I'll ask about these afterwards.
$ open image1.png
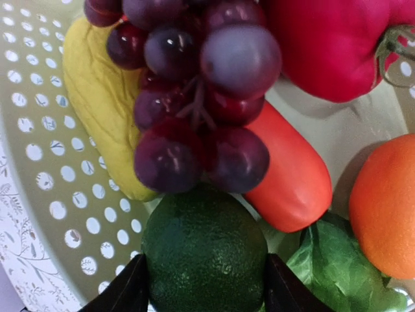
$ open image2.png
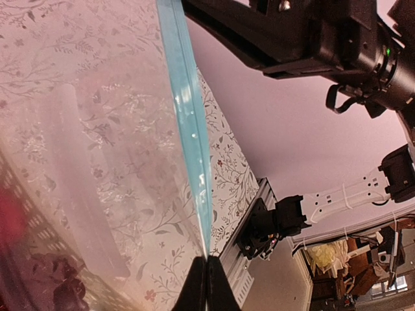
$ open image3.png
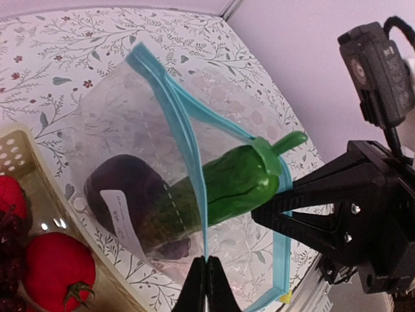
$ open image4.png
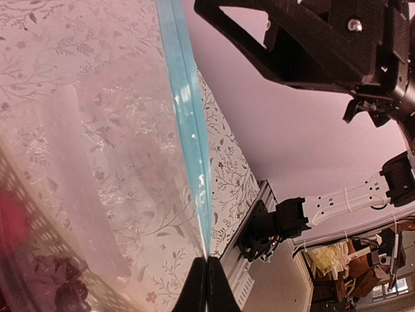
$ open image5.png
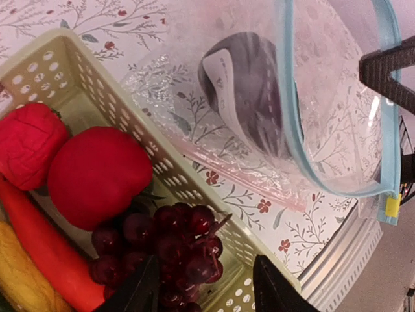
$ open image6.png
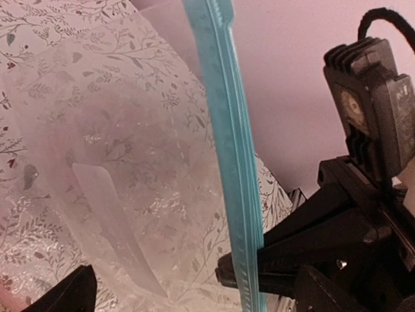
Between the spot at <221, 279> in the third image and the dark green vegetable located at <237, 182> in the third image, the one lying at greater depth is the dark green vegetable located at <237, 182> in the third image.
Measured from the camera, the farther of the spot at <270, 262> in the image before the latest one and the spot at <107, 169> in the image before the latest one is the spot at <107, 169> in the image before the latest one.
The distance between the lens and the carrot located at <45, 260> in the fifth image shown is 5.1 inches.
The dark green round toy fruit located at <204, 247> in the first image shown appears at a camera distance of 3.1 inches.
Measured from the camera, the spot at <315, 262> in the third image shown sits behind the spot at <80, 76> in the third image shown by 3.2 inches.
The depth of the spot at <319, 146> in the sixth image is 23.7 inches.
